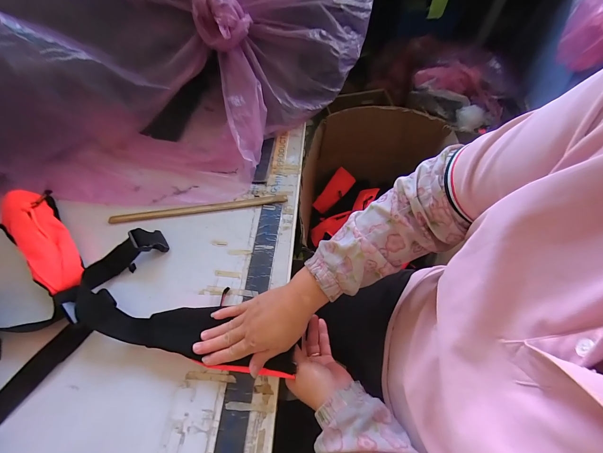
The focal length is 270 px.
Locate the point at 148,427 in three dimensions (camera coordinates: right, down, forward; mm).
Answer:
(-205, 269, 356)

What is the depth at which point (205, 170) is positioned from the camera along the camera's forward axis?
21.20 inches

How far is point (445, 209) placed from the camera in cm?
28.8

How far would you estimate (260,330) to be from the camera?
0.353 meters

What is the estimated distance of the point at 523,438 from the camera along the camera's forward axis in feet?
0.567

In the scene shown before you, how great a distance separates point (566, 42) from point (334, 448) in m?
1.322

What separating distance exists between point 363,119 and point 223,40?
2.181ft

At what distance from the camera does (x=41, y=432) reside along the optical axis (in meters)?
0.354

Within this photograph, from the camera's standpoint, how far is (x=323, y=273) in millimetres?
337

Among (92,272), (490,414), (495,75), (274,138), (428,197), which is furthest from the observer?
(495,75)

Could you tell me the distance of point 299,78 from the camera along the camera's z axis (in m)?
0.549

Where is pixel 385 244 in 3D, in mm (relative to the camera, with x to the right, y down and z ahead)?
(106, 23, 333)

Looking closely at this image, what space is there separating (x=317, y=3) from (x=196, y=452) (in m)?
0.762

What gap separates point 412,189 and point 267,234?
26.4cm

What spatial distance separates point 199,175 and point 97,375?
1.199 ft

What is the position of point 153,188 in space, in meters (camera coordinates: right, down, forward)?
(-0.299, -0.076, 0.535)

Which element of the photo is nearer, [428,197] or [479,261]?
[479,261]

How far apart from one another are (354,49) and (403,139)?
2.026 feet

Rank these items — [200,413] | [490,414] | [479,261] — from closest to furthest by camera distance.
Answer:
[490,414] → [479,261] → [200,413]

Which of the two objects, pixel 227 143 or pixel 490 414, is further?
pixel 227 143

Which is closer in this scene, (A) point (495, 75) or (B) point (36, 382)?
(B) point (36, 382)

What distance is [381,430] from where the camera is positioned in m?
0.301

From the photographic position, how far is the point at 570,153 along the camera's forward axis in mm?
176
